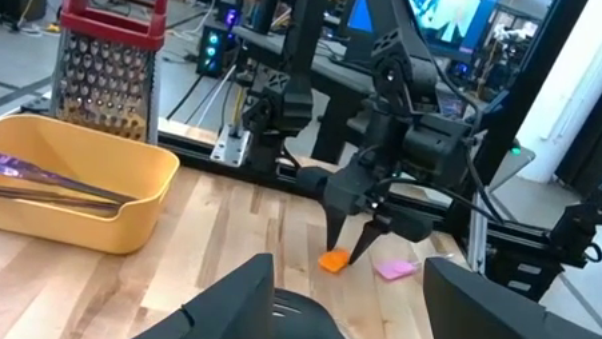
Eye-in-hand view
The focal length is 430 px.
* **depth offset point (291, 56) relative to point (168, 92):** -102.4 inches
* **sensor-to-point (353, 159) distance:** 22.0 inches
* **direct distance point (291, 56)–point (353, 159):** 7.6 inches
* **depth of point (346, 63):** 44.6 inches
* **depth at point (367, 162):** 21.2 inches
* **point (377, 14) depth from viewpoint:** 21.2 inches
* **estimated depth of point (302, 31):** 24.9 inches
